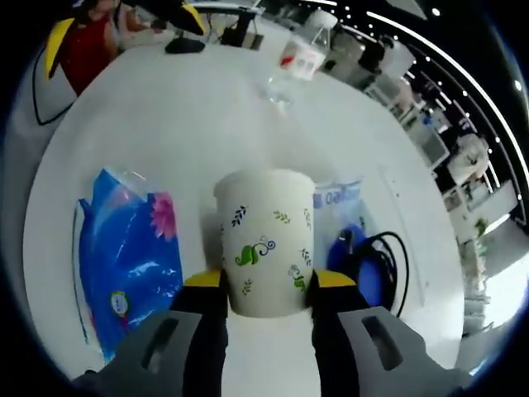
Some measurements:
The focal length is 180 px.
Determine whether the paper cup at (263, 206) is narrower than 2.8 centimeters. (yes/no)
No.
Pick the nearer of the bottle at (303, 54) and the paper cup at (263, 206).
The paper cup.
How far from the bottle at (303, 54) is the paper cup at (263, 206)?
222 millimeters.
